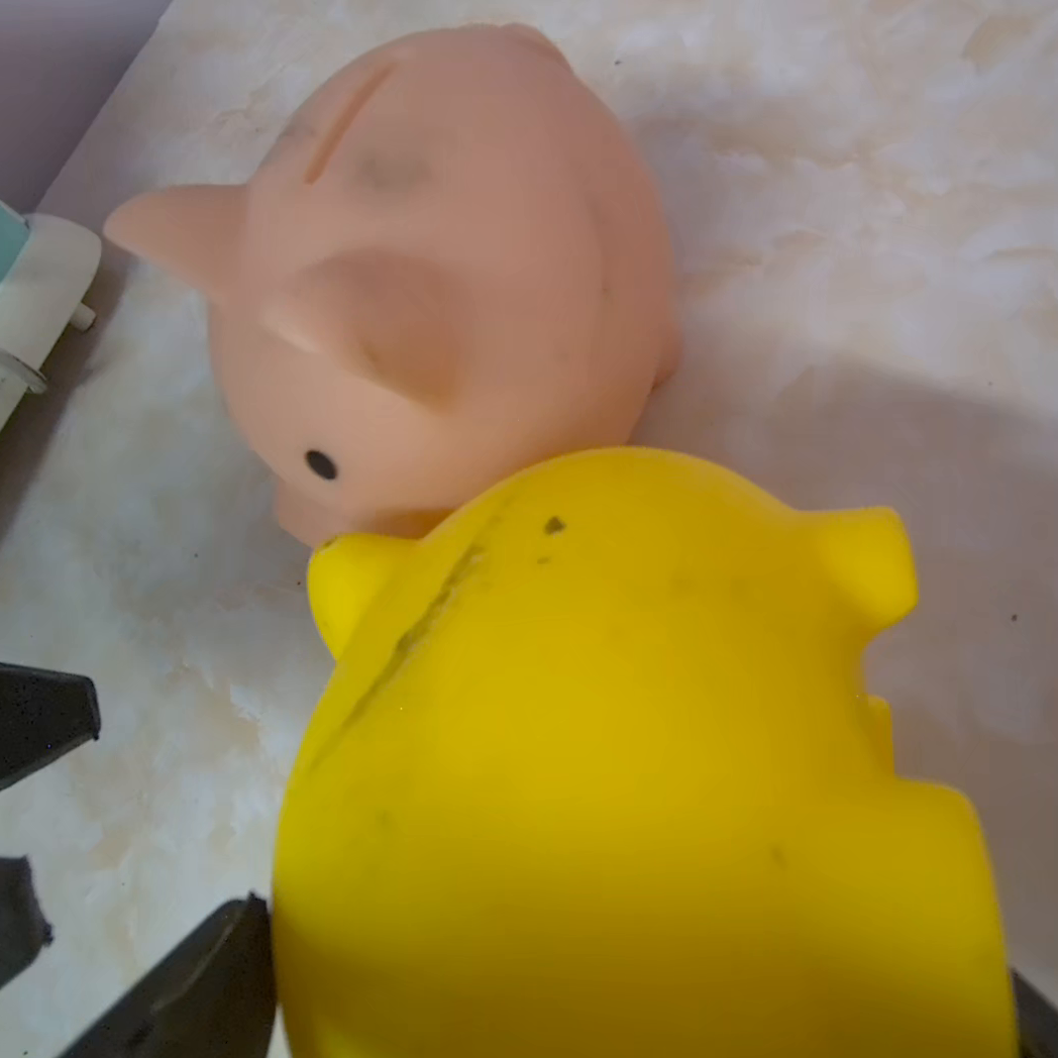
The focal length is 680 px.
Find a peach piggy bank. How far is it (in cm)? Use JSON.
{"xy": [430, 271], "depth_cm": 13.4}
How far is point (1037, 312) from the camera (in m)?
0.175
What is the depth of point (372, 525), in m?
0.155
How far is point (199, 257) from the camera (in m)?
0.142
